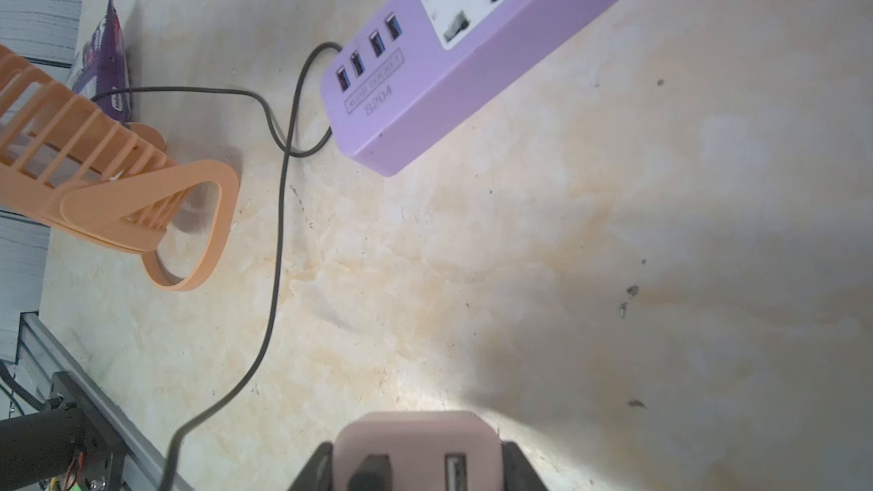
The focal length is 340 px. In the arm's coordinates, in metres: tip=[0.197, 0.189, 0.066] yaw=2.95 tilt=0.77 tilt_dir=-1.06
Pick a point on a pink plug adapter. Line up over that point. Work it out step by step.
Pink plug adapter: at (409, 434)
Going straight down, the gripper lands at: (419, 441)
Error right in the picture ≈ 0.007 m, ignoring height (the point only appears left of the landing spot because of the viewpoint)
Error up in the picture ≈ 0.008 m
Picture right, in the arm's axes = (cos(yaw), sin(yaw)) = (cos(2.95), sin(2.95)) = (-0.982, 0.190)
Picture up, in the arm's axes = (-sin(yaw), cos(yaw)) = (-0.190, -0.982)
Move = error right * picture right + error up * picture up = 0.007 * (-0.982, 0.190) + 0.008 * (-0.190, -0.982) = (-0.008, -0.007) m
Goal = tip + move = (0.197, 0.189) + (-0.008, -0.007) = (0.189, 0.182) m
Distance to move = sqrt((-0.008)^2 + (-0.007)^2) = 0.011 m
Lined up before moving (within 0.02 m)? 0.011 < 0.02, so yes
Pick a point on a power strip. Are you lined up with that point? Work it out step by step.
Power strip: at (461, 66)
Going straight down, the gripper lands at: (419, 441)
Error right in the picture ≈ 0.002 m
Error up in the picture ≈ 0.114 m
Picture right, in the arm's axes = (cos(yaw), sin(yaw)) = (cos(2.95), sin(2.95)) = (-0.982, 0.190)
Picture up, in the arm's axes = (-sin(yaw), cos(yaw)) = (-0.190, -0.982)
Move = error right * picture right + error up * picture up = 0.002 * (-0.982, 0.190) + 0.114 * (-0.190, -0.982) = (-0.024, -0.112) m
Goal = tip + move = (0.197, 0.189) + (-0.024, -0.112) = (0.173, 0.077) m
Distance to move = sqrt((-0.024)^2 + (-0.112)^2) = 0.115 m
Lined up (within 0.02 m)? 0.115 >= 0.02, so no
